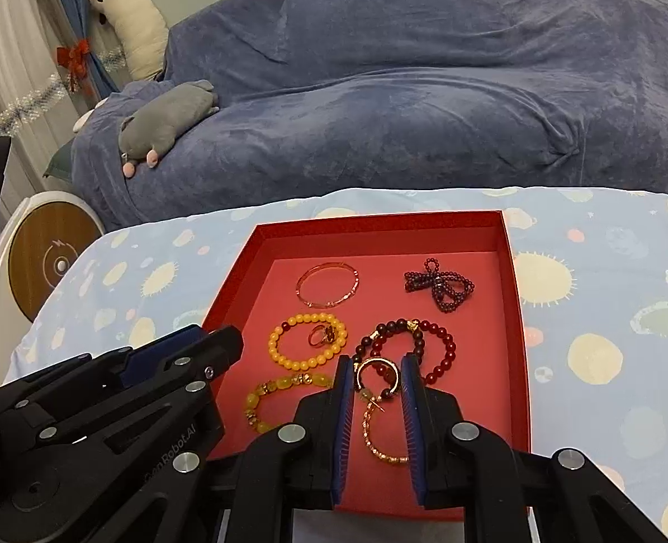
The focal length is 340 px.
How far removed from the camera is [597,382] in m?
0.187

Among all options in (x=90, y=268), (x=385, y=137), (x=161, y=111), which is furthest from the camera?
(x=161, y=111)

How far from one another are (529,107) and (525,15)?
49.2 centimetres

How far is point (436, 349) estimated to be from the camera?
0.253 m

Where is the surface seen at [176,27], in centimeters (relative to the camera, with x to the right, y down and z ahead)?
(-80.8, -117.8, 124.9)

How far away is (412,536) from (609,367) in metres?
0.186

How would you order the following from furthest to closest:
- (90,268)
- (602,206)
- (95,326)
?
(90,268)
(95,326)
(602,206)

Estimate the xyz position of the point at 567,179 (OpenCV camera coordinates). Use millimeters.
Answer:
(559, -233, 682)

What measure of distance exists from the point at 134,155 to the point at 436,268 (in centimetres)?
114.7

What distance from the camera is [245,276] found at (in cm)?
33.1

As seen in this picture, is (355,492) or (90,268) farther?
(90,268)

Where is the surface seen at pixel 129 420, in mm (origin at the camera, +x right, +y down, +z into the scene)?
(-57, 39, 76)

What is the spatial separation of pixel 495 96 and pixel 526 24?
44.4 centimetres

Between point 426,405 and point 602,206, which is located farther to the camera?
point 602,206

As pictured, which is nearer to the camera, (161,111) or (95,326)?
(95,326)

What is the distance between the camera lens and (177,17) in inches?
50.17

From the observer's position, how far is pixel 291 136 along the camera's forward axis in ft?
2.775

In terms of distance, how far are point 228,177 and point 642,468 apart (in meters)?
1.009

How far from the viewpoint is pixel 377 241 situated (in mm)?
330

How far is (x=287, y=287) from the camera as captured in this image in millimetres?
347

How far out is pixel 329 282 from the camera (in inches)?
13.18

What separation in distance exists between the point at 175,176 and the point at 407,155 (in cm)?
69.6

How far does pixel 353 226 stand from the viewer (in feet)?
1.071
